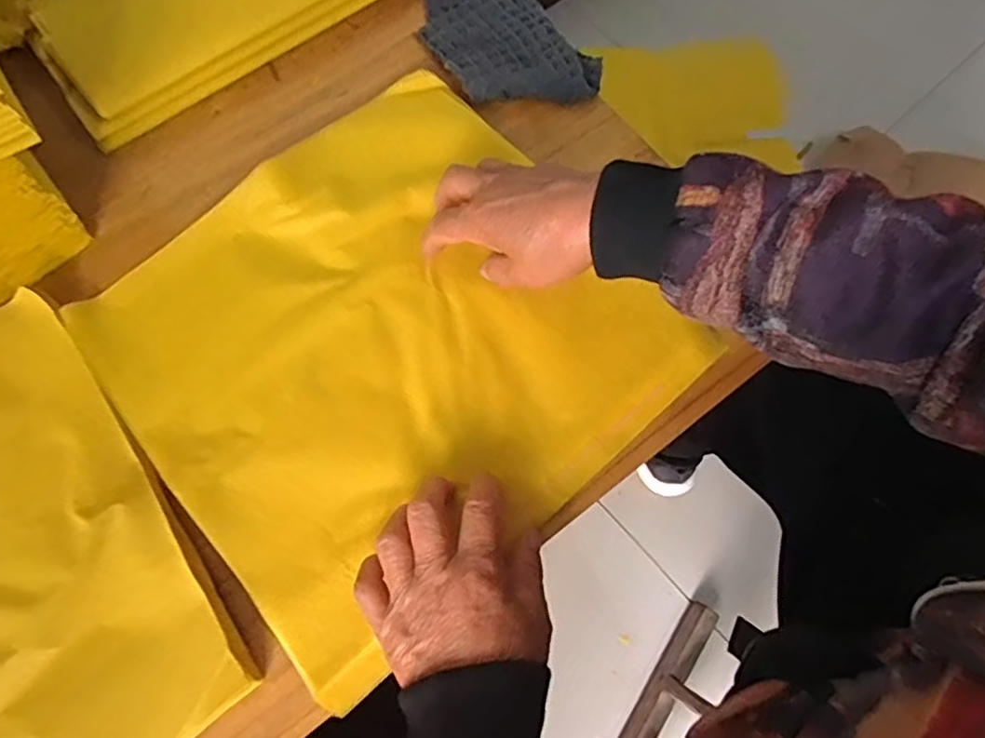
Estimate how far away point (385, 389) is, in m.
0.401
